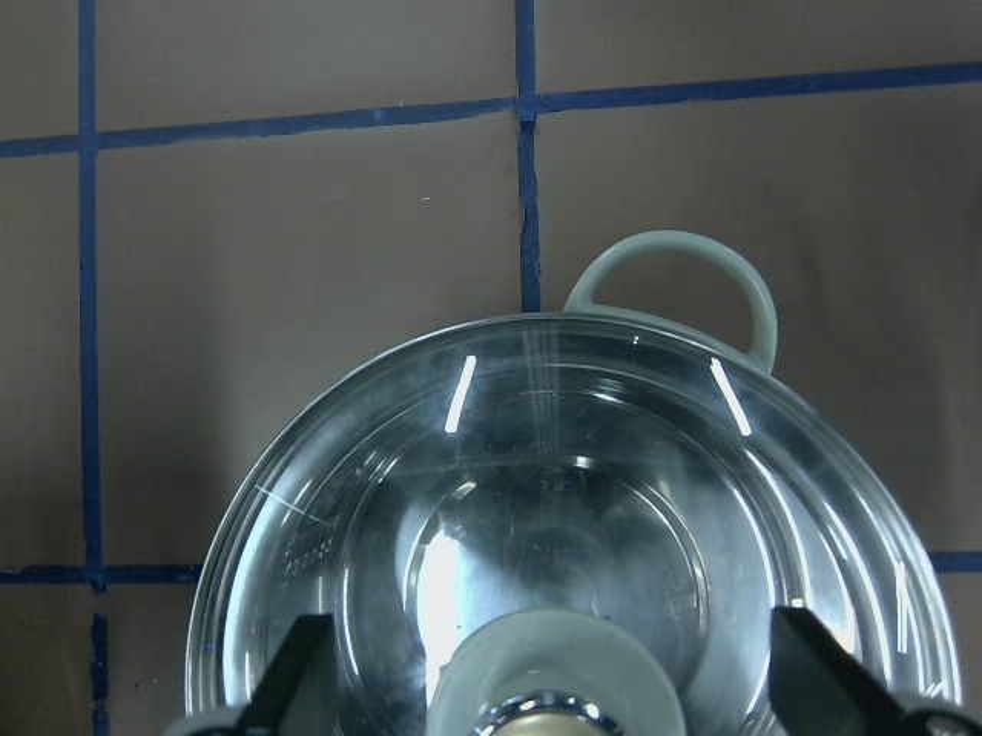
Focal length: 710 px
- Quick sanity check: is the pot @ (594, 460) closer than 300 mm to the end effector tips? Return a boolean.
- true
